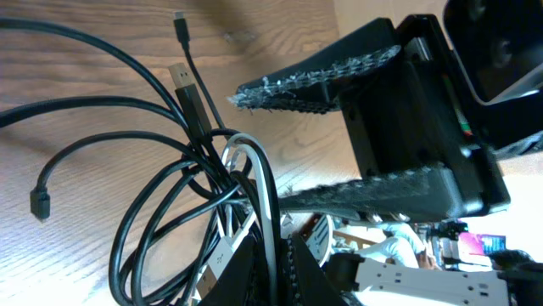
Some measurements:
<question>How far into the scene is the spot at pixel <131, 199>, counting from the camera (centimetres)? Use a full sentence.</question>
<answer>The distance between the lens and the spot at pixel <131, 199> is 32.3 centimetres.</answer>
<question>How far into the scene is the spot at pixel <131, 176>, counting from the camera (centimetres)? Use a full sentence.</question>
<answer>The distance between the lens and the spot at pixel <131, 176> is 32.3 centimetres.</answer>
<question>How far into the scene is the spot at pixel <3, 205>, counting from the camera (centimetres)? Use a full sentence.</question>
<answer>The distance between the lens and the spot at pixel <3, 205> is 23.3 centimetres.</answer>
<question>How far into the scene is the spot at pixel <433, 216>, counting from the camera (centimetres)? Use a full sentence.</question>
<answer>The distance between the lens and the spot at pixel <433, 216> is 11.1 centimetres.</answer>
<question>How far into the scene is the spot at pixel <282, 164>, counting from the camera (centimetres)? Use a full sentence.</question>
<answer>The distance between the lens and the spot at pixel <282, 164> is 58.1 centimetres.</answer>
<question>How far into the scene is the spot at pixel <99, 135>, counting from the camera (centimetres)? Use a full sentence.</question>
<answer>The distance between the lens and the spot at pixel <99, 135> is 28.5 centimetres.</answer>
